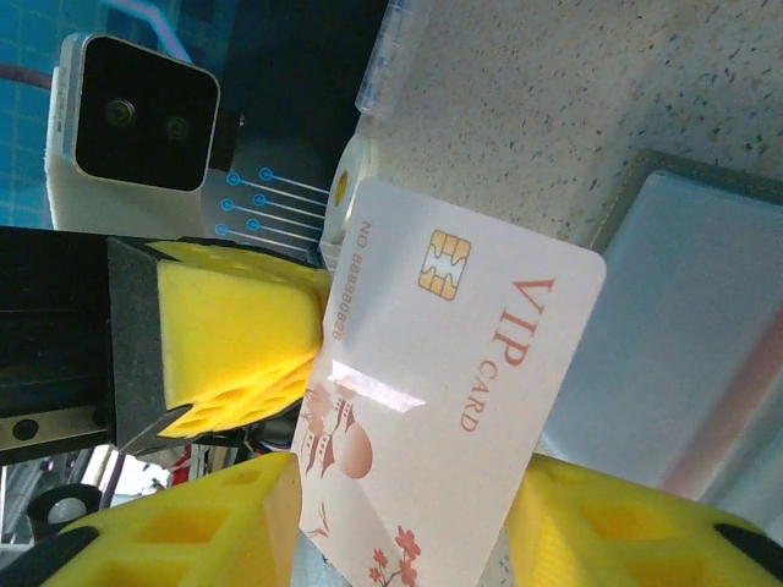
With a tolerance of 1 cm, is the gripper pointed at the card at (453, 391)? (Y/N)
N
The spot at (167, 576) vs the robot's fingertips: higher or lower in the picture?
lower
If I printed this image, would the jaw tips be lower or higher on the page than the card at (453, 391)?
lower
